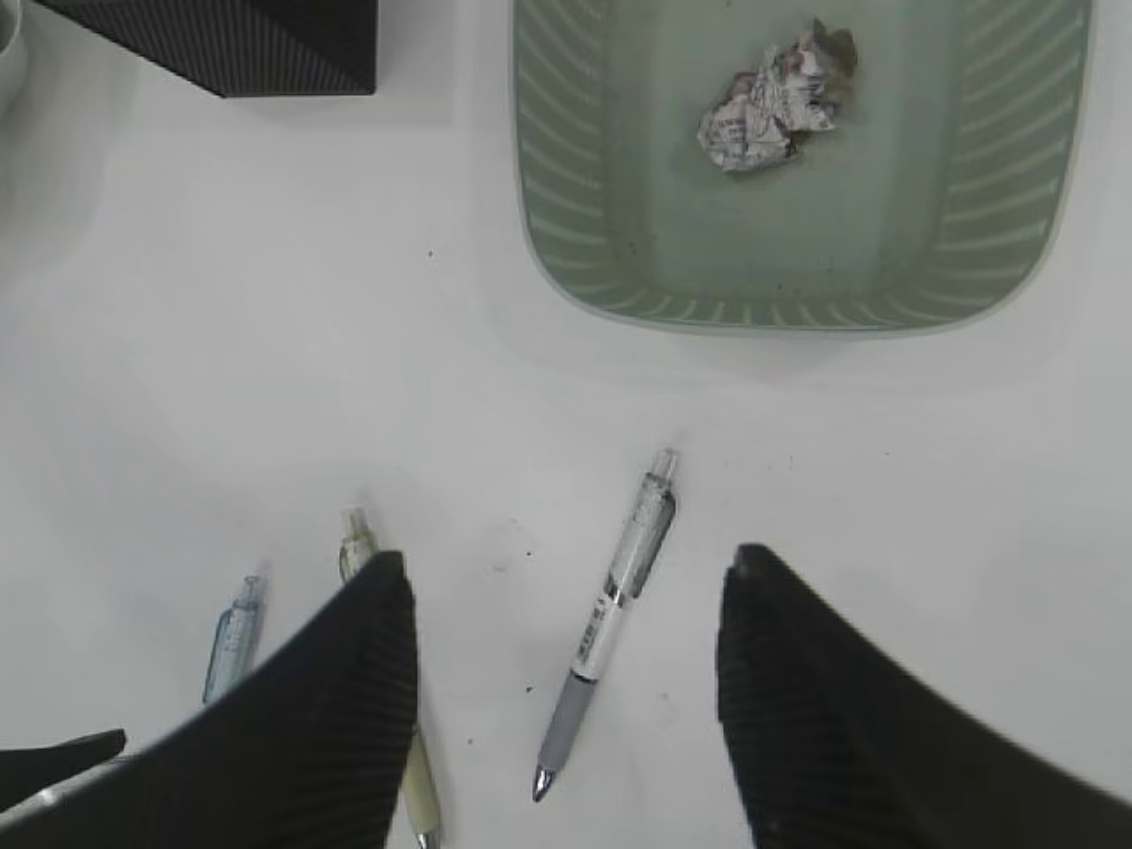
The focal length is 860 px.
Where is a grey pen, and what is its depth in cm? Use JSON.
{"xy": [655, 512], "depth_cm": 33.4}
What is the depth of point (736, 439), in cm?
33.6
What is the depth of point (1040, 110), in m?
0.246
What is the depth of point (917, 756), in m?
0.070
